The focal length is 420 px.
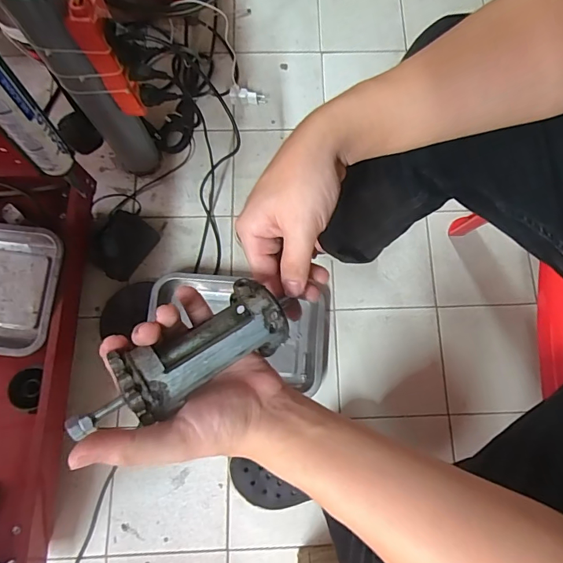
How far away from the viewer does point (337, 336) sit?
2.649 ft

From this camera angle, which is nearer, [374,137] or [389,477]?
[389,477]

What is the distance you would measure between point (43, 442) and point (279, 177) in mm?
709

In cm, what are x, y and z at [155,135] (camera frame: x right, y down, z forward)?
(-26.5, -31.3, 90.7)

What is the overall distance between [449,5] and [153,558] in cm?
135.6

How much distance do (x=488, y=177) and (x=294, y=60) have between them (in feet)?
2.48

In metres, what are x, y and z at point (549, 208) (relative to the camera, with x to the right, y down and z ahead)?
(0.236, -0.065, 0.353)

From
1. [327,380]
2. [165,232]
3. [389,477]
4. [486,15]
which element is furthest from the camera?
[165,232]

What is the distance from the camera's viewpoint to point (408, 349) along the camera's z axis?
2.651ft

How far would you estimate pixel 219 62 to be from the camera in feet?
3.17

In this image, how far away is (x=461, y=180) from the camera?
0.41 m

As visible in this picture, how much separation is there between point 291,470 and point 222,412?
0.180 ft

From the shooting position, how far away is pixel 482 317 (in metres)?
0.81

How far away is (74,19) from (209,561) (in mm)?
836

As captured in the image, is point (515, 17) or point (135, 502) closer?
point (515, 17)

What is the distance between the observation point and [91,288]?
2.703ft

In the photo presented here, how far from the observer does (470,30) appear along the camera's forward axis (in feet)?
0.93

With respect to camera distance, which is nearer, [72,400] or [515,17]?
[515,17]

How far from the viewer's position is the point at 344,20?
1.00 meters

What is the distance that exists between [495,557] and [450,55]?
305 millimetres

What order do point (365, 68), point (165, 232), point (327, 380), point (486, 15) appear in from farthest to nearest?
point (365, 68), point (165, 232), point (327, 380), point (486, 15)

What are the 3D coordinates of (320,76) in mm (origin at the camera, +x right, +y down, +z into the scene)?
(92, -476, 958)

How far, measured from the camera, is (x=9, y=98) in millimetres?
511
